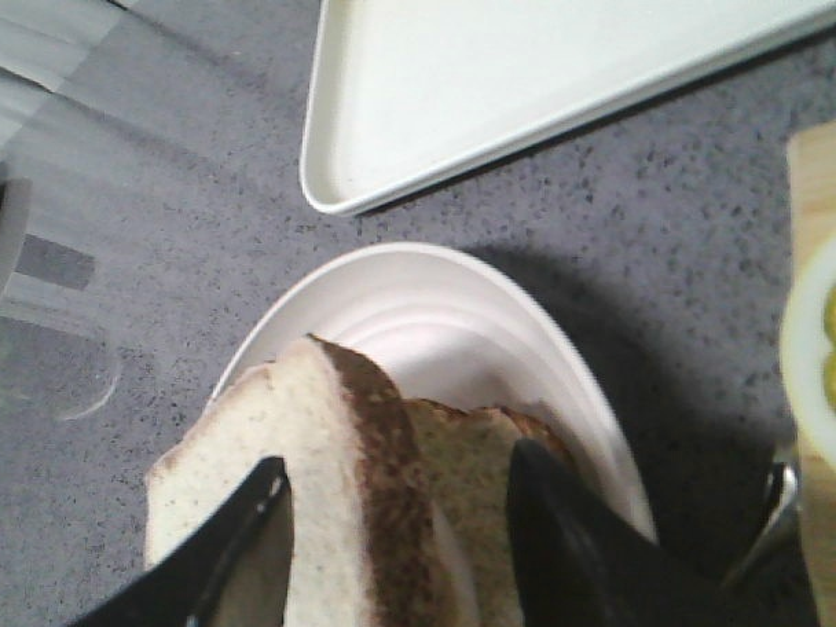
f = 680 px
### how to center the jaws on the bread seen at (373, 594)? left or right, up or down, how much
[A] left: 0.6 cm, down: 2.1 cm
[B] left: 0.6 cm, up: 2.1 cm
A

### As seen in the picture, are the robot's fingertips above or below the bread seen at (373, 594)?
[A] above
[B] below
A

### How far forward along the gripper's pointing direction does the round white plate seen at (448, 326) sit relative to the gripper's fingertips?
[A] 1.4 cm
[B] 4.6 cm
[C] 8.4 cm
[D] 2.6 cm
C

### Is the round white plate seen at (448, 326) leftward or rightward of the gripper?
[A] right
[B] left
A

